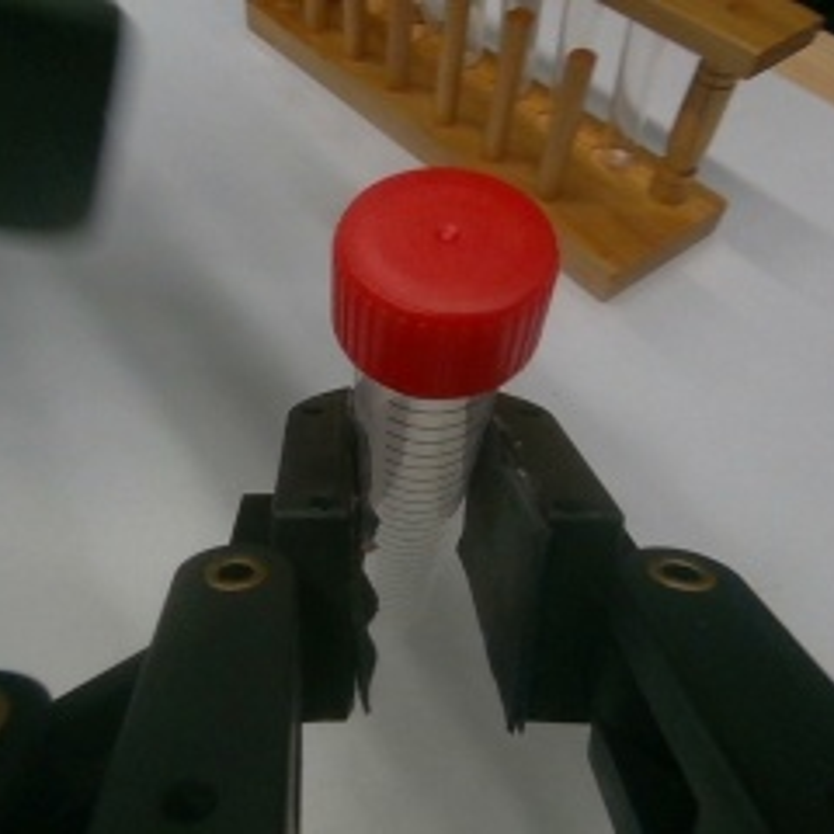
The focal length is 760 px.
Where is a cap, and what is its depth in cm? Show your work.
Pixel: (446, 234)
Edges: (446, 168), (446, 397)
Apparent span = 397 - 168 = 229 px
Actual span ≈ 1.9 cm
Depth = focal length × actual span / apparent span = 760 × 1.9 / 229 = 6.3 cm
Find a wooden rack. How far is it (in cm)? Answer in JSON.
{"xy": [554, 137], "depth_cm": 26.8}
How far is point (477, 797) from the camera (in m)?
0.183
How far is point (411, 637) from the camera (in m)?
0.206
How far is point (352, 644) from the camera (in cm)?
8.2
